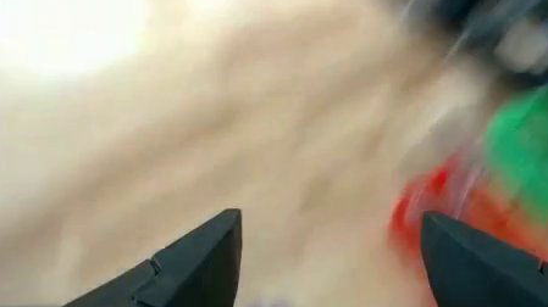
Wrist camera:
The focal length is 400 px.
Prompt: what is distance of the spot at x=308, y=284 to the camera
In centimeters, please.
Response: Roughly 37 cm

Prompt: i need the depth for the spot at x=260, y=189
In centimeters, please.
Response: Roughly 40 cm

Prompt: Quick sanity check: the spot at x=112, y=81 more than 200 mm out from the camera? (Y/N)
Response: Y

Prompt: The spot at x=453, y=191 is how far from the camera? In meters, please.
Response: Roughly 0.42 m

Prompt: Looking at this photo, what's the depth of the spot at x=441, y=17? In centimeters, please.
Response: Roughly 61 cm

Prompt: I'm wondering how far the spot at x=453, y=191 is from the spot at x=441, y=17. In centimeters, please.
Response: Roughly 33 cm

